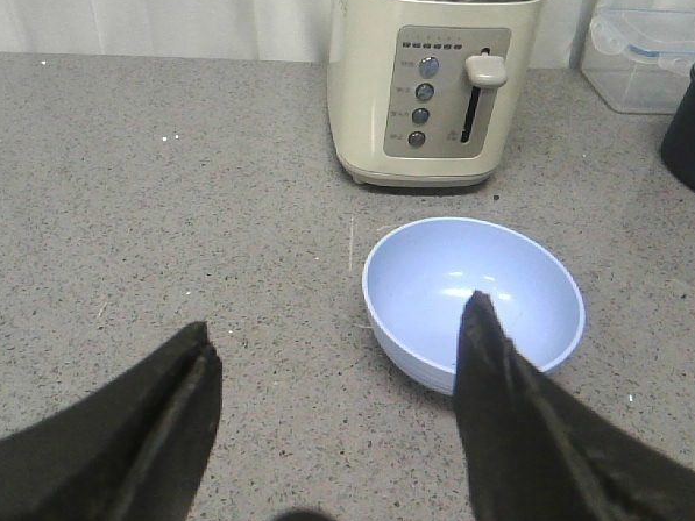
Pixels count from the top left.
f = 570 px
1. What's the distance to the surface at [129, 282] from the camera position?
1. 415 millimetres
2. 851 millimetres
1. 415 millimetres
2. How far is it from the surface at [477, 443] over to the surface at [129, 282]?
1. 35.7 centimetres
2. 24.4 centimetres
1. 35.7 centimetres
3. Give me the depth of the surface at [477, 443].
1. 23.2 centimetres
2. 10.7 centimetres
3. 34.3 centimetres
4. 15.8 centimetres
2. 10.7 centimetres
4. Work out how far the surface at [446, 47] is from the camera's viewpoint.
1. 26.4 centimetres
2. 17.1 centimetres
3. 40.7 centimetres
3. 40.7 centimetres
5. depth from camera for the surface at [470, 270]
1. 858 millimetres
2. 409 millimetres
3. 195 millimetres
2. 409 millimetres
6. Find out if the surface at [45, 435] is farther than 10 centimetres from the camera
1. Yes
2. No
2. No
